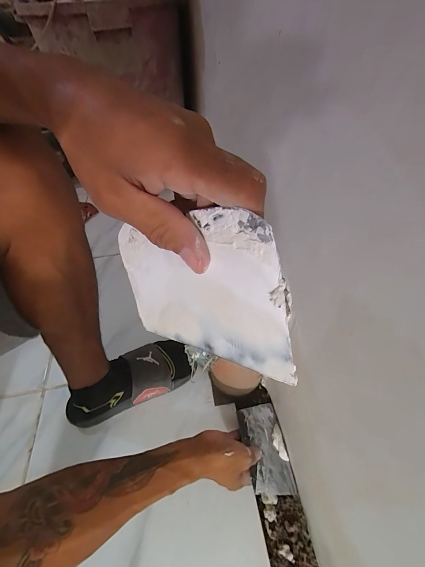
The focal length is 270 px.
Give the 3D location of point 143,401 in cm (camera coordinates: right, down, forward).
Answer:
(-14.0, 23.8, 54.3)

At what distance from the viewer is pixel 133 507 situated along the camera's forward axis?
0.301m

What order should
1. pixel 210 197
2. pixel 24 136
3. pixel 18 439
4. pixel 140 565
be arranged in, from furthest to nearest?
pixel 18 439, pixel 140 565, pixel 24 136, pixel 210 197

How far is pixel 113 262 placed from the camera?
0.827m

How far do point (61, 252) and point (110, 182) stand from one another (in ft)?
0.635

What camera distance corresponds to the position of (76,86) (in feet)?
0.445

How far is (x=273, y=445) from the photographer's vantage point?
0.475 metres

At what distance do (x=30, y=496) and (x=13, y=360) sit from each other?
17.15 inches

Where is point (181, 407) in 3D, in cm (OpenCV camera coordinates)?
(-6.2, 25.2, 54.6)

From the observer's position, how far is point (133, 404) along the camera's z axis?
541 mm

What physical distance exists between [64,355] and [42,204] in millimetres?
239

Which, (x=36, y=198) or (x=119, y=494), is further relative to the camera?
(x=119, y=494)

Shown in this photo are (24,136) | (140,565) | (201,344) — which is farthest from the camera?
(140,565)

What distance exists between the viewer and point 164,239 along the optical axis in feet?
0.465

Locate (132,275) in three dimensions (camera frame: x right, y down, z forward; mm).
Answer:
(-65, -7, 220)

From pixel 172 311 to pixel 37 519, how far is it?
23.8 centimetres

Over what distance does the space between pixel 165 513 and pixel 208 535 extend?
75 mm

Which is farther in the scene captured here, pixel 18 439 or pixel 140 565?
pixel 18 439

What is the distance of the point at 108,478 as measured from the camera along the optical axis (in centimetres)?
29.7

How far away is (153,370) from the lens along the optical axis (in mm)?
532

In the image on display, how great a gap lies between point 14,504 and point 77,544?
0.226 feet

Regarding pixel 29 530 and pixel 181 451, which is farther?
pixel 181 451

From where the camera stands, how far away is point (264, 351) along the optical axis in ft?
0.485
